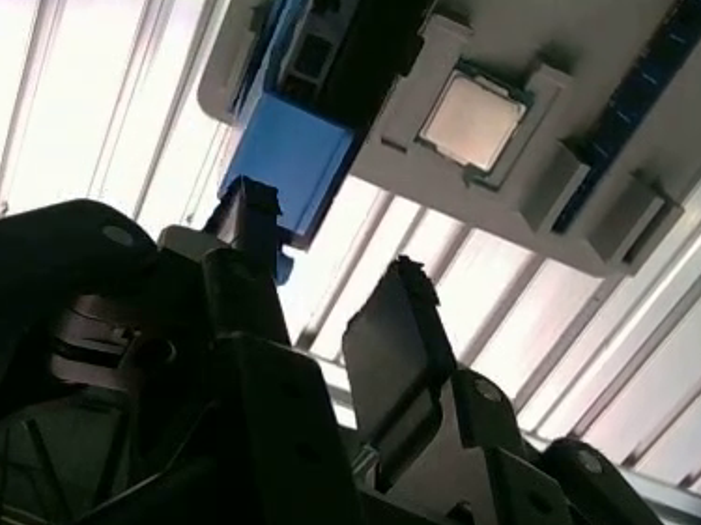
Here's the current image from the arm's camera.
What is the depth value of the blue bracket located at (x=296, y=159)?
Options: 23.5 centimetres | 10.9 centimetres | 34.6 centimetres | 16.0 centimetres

16.0 centimetres

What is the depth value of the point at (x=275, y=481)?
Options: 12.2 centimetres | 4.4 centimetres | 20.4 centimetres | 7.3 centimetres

7.3 centimetres

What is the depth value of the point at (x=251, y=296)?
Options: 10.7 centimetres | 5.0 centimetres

10.7 centimetres

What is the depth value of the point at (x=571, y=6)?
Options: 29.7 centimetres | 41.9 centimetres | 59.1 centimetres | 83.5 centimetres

29.7 centimetres

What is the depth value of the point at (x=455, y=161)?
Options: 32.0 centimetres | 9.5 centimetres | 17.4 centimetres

32.0 centimetres

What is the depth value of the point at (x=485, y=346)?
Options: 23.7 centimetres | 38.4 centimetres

38.4 centimetres

